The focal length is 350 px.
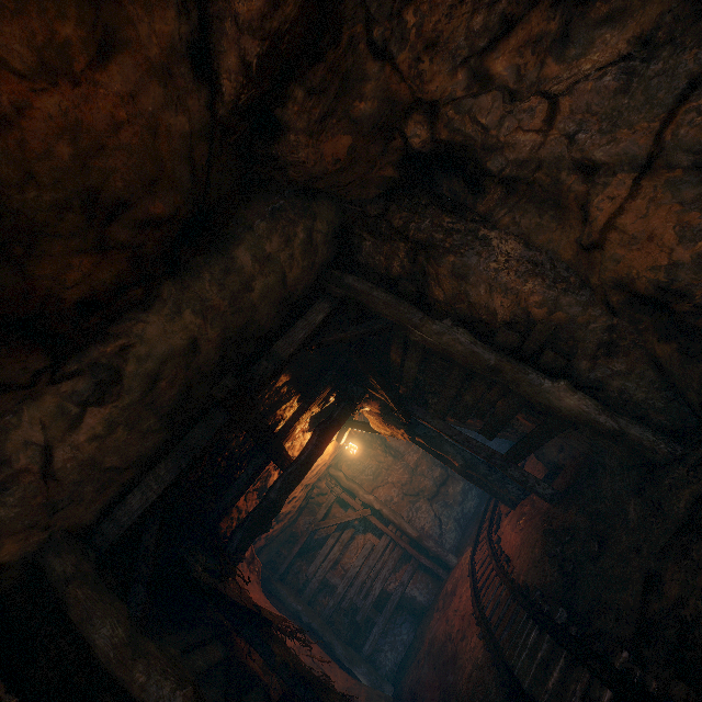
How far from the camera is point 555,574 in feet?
14.5

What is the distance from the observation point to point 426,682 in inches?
264

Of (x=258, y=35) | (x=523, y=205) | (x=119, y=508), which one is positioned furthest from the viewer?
(x=523, y=205)

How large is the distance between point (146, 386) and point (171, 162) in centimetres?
209

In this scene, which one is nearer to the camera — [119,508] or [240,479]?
[119,508]

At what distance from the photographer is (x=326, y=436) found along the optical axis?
6.49 metres

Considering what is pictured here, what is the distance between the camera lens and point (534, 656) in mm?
3703

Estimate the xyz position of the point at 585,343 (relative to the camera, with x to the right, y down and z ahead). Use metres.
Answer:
(2.53, -0.08, 3.79)

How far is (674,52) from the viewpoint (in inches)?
112

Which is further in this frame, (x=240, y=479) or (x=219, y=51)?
(x=240, y=479)

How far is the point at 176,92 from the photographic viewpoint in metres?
2.71

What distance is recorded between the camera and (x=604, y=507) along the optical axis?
4.30 m

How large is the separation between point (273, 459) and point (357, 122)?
188 inches

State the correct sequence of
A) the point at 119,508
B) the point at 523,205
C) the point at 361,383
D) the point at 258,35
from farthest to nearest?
the point at 361,383
the point at 523,205
the point at 119,508
the point at 258,35

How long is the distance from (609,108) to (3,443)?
6010 millimetres

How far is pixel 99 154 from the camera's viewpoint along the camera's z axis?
246 cm

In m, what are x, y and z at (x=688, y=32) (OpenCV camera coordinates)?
(2.74, -2.59, 2.85)

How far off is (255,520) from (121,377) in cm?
352

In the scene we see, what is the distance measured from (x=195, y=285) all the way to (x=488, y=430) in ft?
15.5

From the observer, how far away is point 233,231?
403 cm

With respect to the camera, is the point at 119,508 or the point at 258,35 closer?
the point at 258,35

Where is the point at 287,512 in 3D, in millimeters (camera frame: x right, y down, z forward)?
(-1742, 4469, 9695)

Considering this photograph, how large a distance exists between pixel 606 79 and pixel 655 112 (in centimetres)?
56
